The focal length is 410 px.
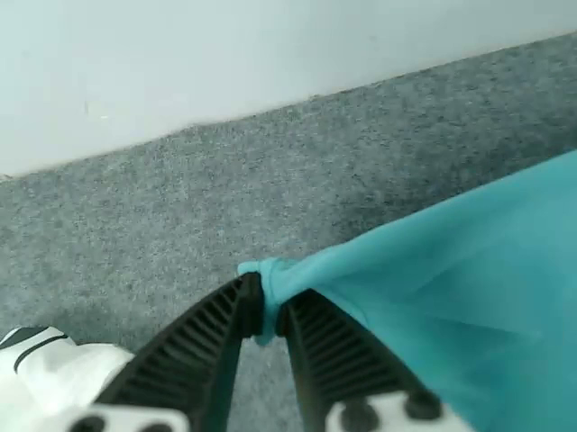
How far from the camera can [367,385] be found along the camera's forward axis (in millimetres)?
84

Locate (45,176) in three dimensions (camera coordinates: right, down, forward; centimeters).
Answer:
(-22.2, -3.7, 37.4)

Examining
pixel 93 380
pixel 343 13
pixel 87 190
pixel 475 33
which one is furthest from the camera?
pixel 87 190

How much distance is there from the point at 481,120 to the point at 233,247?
21.3cm

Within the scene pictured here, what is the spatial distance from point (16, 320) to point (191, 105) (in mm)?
220

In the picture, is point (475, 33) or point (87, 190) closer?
point (475, 33)

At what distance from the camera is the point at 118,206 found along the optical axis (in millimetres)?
344

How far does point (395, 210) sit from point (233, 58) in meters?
0.167

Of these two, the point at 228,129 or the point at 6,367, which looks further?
the point at 228,129

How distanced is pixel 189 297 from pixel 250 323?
0.190m

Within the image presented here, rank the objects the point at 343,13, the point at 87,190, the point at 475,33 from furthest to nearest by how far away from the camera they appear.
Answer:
1. the point at 87,190
2. the point at 475,33
3. the point at 343,13

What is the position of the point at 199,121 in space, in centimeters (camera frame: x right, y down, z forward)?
(-7.8, -8.5, 36.1)

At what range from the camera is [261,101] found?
35.1cm

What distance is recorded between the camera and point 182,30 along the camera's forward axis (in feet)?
0.921

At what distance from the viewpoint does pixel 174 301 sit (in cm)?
30.0

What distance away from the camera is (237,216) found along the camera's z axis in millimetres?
318

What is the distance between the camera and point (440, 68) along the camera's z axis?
337 mm

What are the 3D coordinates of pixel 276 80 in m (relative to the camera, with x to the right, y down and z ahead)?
(-0.010, -0.112, 0.334)

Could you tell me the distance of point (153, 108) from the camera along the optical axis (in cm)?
34.1

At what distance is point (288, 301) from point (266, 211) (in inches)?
7.78

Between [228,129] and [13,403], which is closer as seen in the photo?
[13,403]

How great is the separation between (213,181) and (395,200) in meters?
0.146

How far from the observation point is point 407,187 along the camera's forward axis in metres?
0.301
